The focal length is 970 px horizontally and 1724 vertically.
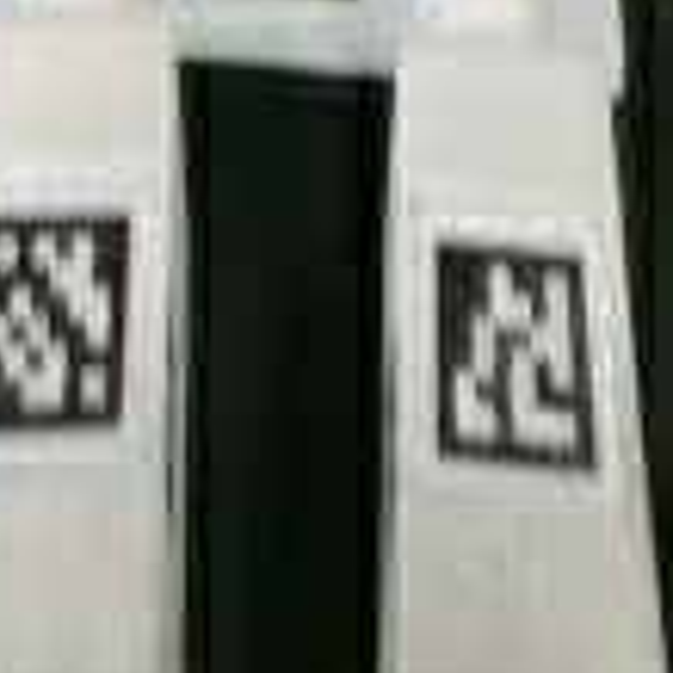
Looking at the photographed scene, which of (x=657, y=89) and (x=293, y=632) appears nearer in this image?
(x=293, y=632)

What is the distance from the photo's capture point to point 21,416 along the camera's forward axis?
0.118m

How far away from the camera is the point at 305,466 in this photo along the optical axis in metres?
0.152

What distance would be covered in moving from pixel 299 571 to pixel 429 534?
0.036 meters

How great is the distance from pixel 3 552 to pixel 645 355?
0.338 ft

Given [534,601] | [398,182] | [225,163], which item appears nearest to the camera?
[534,601]

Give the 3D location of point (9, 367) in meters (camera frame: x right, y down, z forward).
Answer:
(-0.041, 0.002, 0.120)

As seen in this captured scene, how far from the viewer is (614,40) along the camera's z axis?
0.184 meters

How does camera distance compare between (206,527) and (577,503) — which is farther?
(206,527)

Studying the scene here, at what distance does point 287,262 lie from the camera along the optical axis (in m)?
0.164

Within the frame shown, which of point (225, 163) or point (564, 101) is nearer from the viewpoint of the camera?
point (564, 101)

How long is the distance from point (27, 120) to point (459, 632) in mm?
71

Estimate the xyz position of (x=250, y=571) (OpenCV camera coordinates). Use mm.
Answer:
(-13, 20, 146)

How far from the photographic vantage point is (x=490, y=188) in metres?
0.133

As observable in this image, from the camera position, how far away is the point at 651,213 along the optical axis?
17.2 cm

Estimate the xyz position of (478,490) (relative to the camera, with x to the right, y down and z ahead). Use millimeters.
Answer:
(17, 10, 117)

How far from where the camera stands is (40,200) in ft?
0.424

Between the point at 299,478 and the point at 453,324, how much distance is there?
0.117ft

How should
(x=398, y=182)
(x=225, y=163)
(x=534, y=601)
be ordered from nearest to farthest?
(x=534, y=601)
(x=398, y=182)
(x=225, y=163)

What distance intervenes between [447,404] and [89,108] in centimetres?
5.5

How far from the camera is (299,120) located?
0.573ft

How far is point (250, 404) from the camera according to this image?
15.5cm
